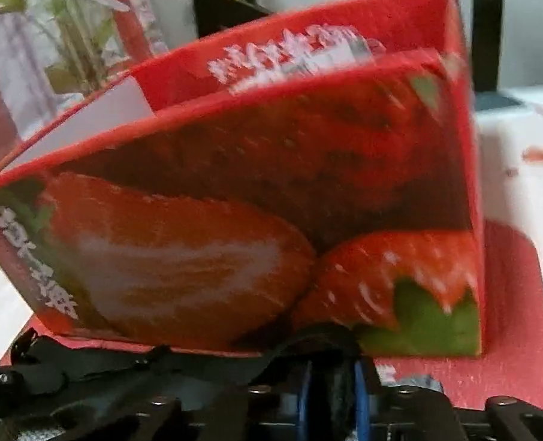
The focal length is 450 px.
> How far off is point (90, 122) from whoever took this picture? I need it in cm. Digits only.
36.7
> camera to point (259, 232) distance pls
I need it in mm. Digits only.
168
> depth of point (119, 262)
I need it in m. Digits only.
0.214
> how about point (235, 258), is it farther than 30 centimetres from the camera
no
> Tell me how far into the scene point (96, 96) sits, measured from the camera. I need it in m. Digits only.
0.377
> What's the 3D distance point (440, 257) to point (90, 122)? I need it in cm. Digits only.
32.6
